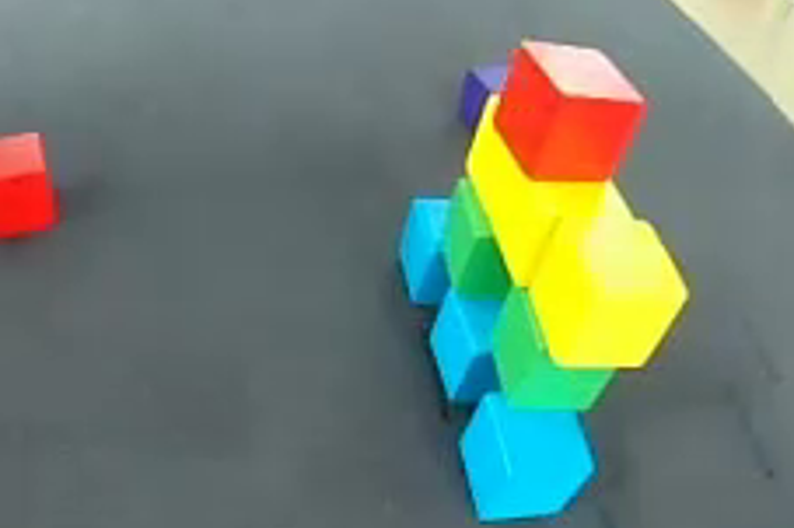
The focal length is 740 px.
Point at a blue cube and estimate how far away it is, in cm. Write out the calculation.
Pixel: (526, 459)
Opposite edges: (463, 456), (589, 456)
Size in pixels = 589 - 463 = 126 px
Physical size ≈ 4.0 cm
Distance = focal length × physical size / size in pixels = 740 × 4.0 / 126 = 23.5 cm
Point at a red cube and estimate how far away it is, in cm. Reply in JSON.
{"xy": [571, 110], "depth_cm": 18.7}
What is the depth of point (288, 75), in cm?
39.6
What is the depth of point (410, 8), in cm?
48.0
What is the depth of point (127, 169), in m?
0.325
